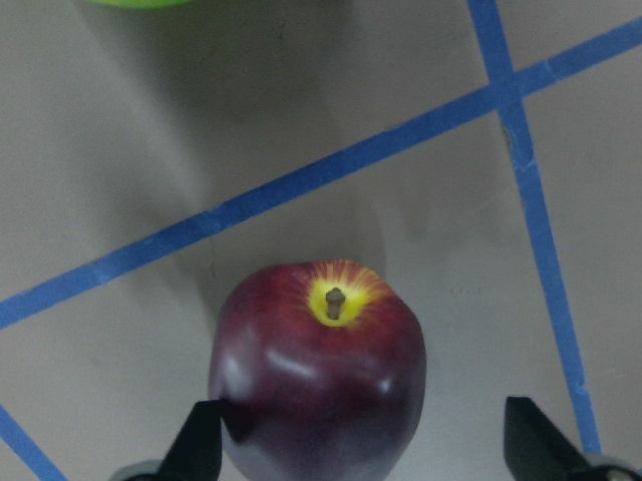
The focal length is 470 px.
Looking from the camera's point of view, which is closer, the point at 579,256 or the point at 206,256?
the point at 206,256

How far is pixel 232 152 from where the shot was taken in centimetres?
16.6

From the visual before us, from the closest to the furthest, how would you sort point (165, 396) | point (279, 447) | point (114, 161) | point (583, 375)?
point (279, 447)
point (114, 161)
point (165, 396)
point (583, 375)

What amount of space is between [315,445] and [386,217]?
0.287ft

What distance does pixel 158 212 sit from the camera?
16.9 cm

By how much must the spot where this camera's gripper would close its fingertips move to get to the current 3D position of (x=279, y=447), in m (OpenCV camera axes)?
(-0.026, 0.004, -0.020)

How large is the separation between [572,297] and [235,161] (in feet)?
0.525

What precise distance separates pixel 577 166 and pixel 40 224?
205 millimetres

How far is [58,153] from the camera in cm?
15.7

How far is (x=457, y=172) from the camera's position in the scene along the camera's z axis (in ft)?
0.592

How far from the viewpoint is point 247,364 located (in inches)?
5.61

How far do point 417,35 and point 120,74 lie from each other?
100 millimetres

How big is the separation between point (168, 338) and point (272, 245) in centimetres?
5.7

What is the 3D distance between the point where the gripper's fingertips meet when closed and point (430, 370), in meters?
0.064

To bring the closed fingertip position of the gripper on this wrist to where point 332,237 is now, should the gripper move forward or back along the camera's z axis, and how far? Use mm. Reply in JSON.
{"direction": "forward", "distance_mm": 22}

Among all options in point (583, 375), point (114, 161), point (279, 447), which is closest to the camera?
point (279, 447)

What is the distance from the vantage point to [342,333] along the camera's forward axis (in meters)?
0.143

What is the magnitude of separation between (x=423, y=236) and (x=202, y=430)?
110 mm

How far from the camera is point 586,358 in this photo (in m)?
0.225

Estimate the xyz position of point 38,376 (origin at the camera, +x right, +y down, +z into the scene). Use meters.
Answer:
(-0.114, 0.054, 0.185)

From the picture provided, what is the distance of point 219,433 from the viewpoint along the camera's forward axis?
0.470 feet

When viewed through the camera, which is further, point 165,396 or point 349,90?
point 165,396

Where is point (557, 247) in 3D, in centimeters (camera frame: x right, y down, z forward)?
(10.0, 0.2, 20.0)

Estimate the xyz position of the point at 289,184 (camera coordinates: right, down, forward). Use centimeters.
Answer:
(-1.3, -2.1, 17.3)

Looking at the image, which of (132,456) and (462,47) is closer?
(462,47)

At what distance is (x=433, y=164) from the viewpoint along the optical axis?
0.584 feet

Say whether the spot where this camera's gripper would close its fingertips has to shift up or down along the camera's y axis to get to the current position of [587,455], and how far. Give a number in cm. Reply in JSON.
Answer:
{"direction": "down", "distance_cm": 5.7}
